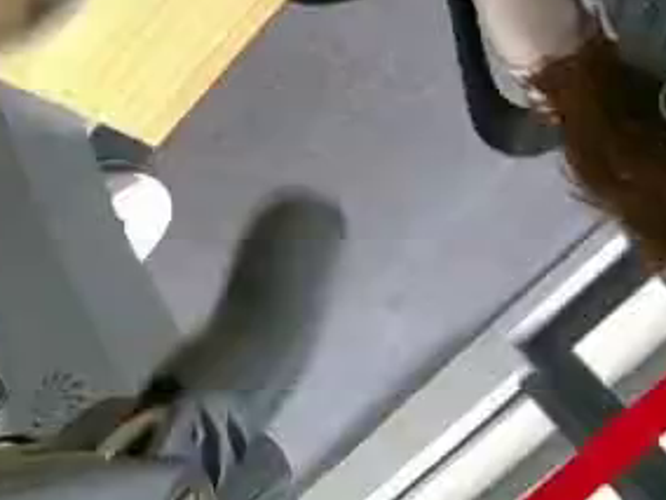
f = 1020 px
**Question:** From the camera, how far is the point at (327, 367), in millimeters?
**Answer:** 3522 mm

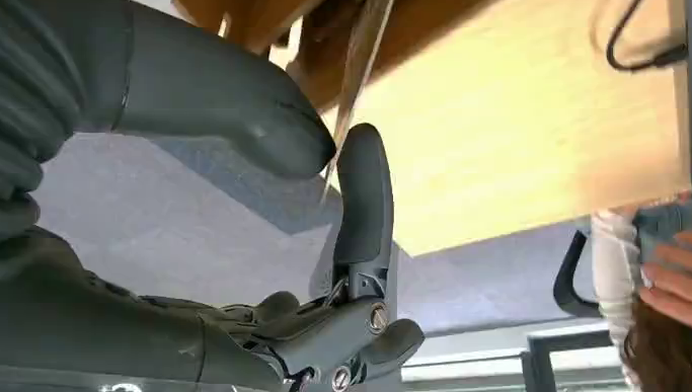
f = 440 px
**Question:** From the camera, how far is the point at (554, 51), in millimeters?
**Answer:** 327 mm

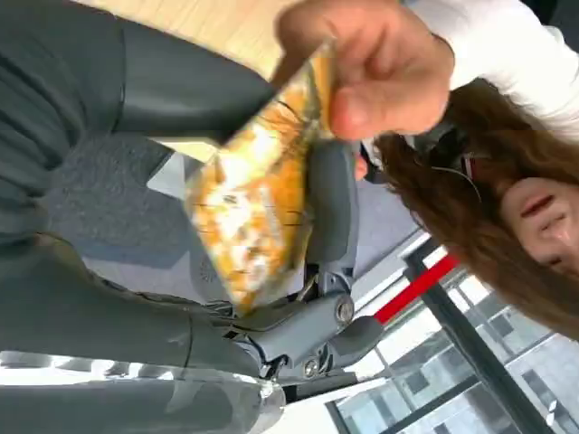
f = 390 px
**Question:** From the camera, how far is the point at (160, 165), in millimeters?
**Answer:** 1662 mm

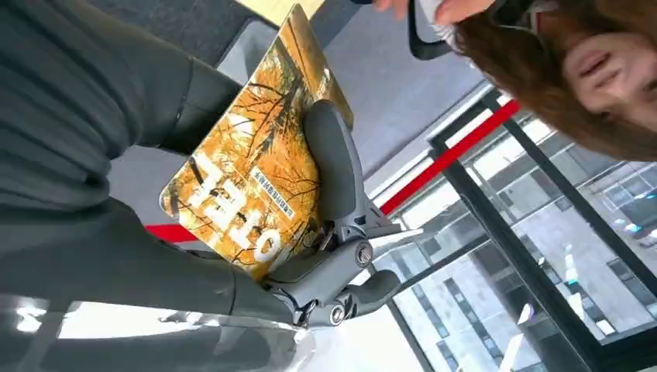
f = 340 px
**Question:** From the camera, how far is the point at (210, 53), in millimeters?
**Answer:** 1541 mm

